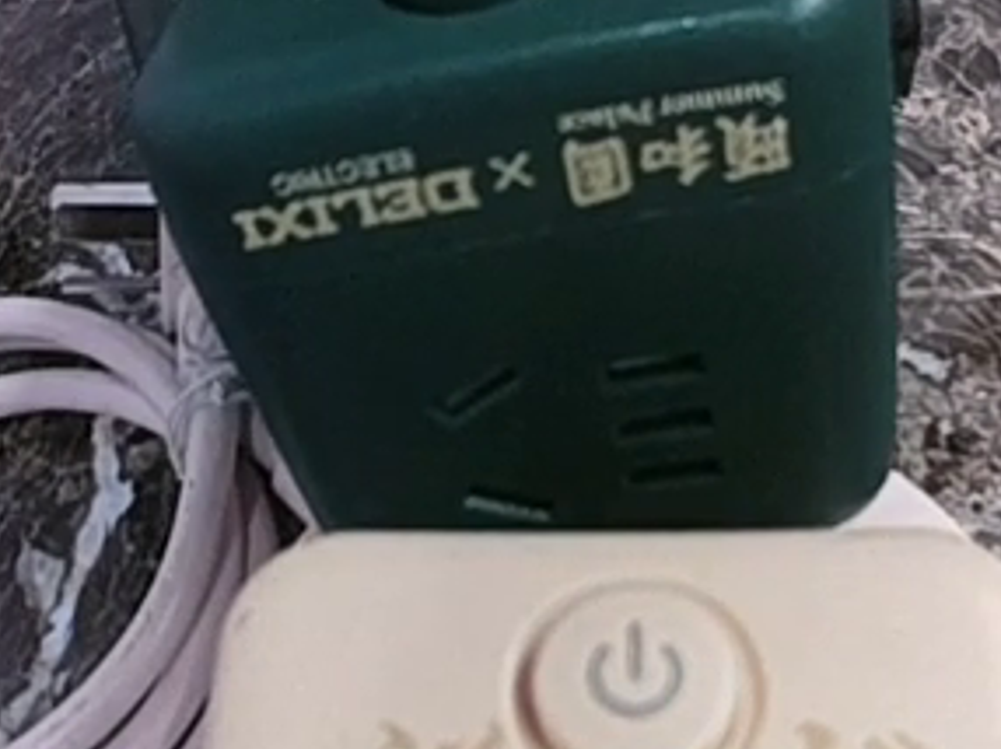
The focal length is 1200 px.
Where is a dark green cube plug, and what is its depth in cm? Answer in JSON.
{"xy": [516, 110], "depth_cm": 7.7}
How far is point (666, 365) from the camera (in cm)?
9.2
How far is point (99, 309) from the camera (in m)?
0.209
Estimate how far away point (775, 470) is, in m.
0.101
